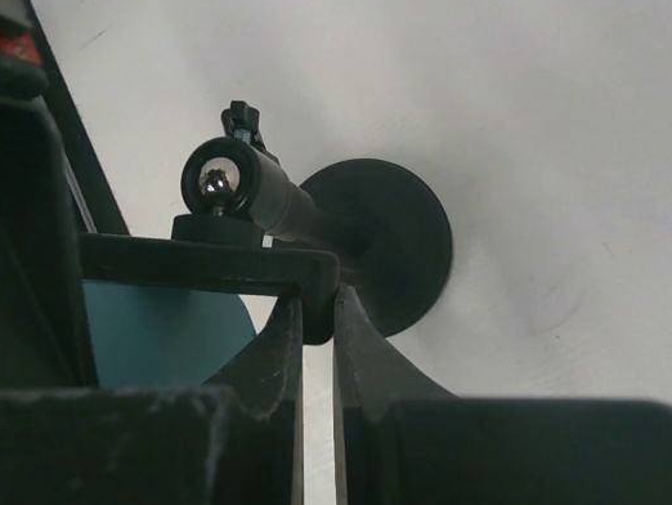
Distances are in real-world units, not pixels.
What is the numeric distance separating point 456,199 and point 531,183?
44 millimetres

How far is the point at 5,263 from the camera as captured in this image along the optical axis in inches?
3.23

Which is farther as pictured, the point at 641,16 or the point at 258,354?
the point at 641,16

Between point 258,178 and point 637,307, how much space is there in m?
0.231

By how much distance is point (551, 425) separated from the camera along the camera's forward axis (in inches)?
1.30

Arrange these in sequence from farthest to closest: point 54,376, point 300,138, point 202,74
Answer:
1. point 202,74
2. point 300,138
3. point 54,376

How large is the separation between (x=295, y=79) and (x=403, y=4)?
8.8cm

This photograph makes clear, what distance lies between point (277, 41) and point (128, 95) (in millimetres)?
129

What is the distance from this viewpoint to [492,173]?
0.997 feet

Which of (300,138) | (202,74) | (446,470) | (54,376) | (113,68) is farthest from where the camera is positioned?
(113,68)

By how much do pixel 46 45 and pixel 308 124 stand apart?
0.259m

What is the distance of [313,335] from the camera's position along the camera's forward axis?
0.131 meters

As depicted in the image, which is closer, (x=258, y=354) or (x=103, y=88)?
(x=258, y=354)

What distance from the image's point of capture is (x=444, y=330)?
0.302 metres

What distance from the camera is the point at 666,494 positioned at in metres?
0.031

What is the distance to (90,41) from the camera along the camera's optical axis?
0.405 meters

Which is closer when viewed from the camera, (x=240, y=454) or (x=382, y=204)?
(x=240, y=454)

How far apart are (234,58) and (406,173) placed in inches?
6.30

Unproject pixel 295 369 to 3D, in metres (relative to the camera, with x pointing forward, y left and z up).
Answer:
(0.090, 0.007, -0.021)

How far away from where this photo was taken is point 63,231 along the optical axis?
0.090m

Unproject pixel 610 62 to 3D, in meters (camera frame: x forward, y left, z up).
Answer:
(0.292, -0.161, 0.111)

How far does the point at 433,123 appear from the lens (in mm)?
317

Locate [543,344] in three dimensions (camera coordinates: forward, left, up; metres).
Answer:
(0.287, -0.117, -0.052)
